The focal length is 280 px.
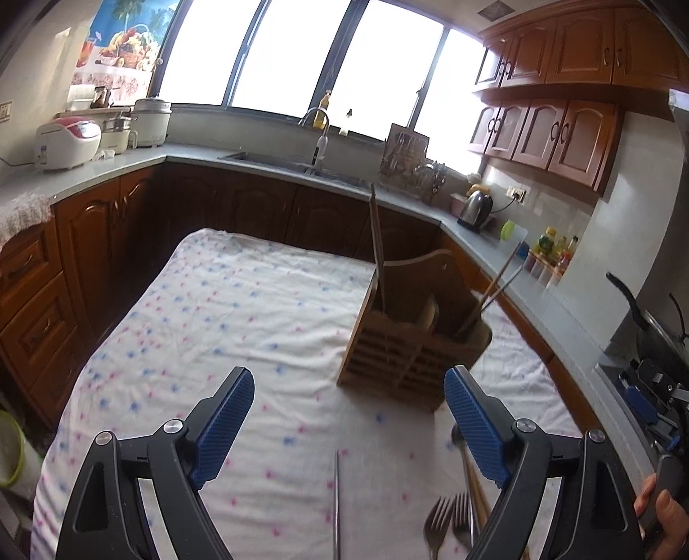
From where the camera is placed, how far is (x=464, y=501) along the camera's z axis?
0.659 feet

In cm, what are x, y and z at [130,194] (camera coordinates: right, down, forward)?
(-90.6, -37.4, 87.3)

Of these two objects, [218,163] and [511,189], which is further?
[511,189]

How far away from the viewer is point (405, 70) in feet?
4.99

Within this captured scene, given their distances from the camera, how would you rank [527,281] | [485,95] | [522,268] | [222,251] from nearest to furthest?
1. [222,251]
2. [527,281]
3. [522,268]
4. [485,95]

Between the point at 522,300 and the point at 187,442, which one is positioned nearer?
the point at 187,442

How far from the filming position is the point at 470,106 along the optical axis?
64.24 inches

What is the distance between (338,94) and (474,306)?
1843mm

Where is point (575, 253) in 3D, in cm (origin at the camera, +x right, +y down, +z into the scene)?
(89.0, -11.5, 78.8)

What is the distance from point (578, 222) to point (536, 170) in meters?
0.33

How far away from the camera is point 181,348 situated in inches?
11.45

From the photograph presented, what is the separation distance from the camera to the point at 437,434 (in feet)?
0.96

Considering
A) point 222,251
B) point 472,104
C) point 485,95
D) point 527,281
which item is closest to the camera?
point 222,251

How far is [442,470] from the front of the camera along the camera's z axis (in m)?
0.25

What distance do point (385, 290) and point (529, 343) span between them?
57.7cm

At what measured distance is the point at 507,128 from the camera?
4.032 ft

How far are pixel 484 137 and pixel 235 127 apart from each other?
64.15 inches

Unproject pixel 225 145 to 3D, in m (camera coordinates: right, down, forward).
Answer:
(-0.803, -0.917, 1.600)

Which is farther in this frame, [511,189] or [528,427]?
[511,189]

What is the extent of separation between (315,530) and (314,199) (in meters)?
1.23

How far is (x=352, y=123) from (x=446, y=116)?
2.319 ft

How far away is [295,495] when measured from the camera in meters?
0.19

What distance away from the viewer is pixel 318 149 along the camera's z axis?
149.7cm
